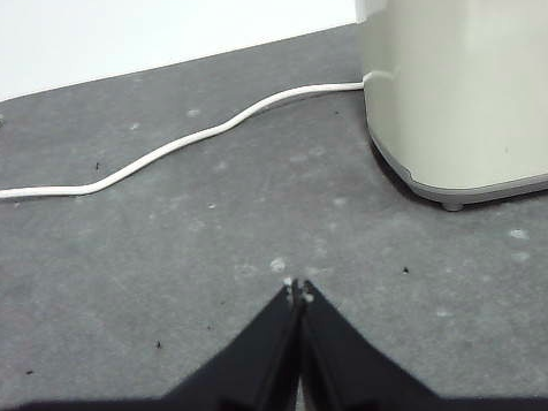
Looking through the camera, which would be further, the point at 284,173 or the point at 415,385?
the point at 284,173

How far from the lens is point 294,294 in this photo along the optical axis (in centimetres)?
12.4

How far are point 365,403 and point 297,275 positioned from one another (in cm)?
24.4

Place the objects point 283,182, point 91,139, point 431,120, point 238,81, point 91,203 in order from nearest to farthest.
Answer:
point 431,120, point 283,182, point 91,203, point 91,139, point 238,81

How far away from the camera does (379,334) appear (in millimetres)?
262

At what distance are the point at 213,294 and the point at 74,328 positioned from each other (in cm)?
8.0

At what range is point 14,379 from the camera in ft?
0.93

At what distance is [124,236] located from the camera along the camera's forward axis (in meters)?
0.38

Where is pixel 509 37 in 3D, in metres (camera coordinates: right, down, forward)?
(0.118, -0.084, 0.256)

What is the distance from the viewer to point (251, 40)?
68.6 cm

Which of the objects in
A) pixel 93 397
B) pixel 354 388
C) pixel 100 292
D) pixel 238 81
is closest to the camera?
pixel 354 388

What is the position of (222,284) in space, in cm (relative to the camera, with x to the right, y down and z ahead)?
(-3.0, 4.7, 31.4)

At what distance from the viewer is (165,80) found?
662 mm

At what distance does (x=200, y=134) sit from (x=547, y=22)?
1.005ft

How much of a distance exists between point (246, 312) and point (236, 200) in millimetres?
117

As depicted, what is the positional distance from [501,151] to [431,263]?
0.248ft

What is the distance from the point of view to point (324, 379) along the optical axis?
0.09 meters

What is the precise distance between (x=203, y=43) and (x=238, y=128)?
0.763 ft

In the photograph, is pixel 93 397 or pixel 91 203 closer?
pixel 93 397

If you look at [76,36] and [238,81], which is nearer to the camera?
[238,81]

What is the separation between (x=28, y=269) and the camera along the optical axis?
362mm

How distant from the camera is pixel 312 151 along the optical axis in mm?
430

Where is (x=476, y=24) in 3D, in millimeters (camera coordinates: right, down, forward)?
(100, -90, 254)
